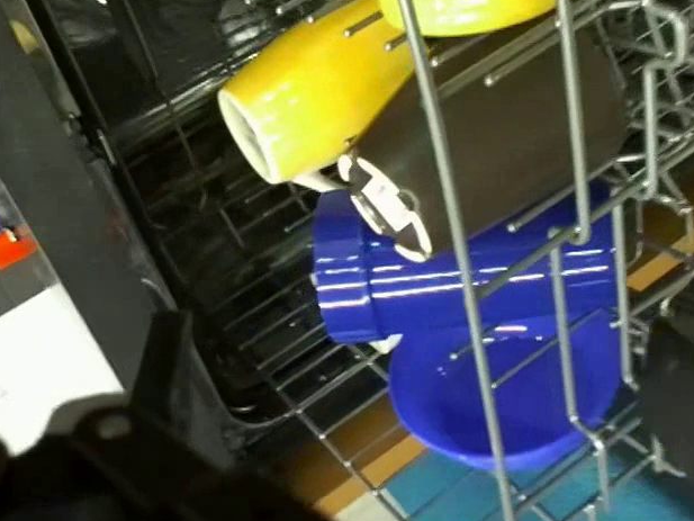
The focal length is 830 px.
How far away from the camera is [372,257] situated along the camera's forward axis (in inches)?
17.09

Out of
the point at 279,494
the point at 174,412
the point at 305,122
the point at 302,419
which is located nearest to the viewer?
the point at 279,494

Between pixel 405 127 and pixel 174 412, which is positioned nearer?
pixel 174 412

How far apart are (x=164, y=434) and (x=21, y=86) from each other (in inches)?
11.82

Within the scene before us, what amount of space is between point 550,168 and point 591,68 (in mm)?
45

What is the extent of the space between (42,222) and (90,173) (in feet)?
0.116

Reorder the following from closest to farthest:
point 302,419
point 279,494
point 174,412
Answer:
point 279,494, point 174,412, point 302,419

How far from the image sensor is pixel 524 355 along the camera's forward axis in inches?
20.08

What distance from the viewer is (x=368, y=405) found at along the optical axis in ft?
1.885

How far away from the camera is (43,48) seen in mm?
408

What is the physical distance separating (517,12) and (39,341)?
32.68 inches

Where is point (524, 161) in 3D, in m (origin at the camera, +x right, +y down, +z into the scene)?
(0.075, -0.043, 0.362)

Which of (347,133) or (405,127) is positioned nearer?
(405,127)

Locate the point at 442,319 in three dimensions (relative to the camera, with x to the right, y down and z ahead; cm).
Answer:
(5.0, 3.1, 45.0)

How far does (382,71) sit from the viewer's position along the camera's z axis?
17.85 inches

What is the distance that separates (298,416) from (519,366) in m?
0.192

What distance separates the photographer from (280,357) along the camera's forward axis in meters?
0.620

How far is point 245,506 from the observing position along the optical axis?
0.090 metres

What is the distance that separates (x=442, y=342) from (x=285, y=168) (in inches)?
6.05

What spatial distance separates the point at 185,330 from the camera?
14.7cm

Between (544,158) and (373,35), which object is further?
(373,35)

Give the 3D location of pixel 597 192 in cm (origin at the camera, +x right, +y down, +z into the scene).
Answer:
(11.4, -3.1, 39.2)

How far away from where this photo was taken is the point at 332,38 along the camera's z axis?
451mm
